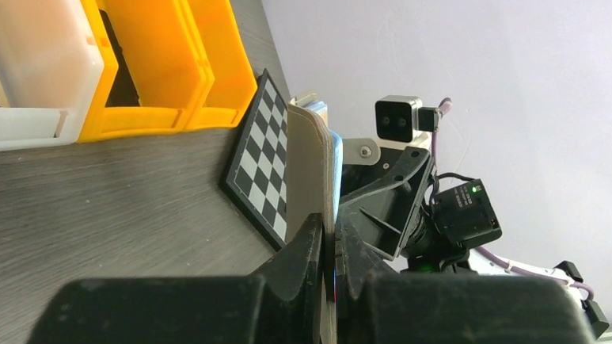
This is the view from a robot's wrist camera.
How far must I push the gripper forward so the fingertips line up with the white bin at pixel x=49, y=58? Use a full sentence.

The approach-axis offset between the TCP and the white bin at pixel x=49, y=58 is 5.1 in.

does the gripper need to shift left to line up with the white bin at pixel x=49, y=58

yep

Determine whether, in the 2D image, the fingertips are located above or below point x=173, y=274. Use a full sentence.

The fingertips appear above point x=173, y=274 in the 2D image.

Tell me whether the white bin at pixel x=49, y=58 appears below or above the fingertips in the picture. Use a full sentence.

The white bin at pixel x=49, y=58 appears above the fingertips in the picture.

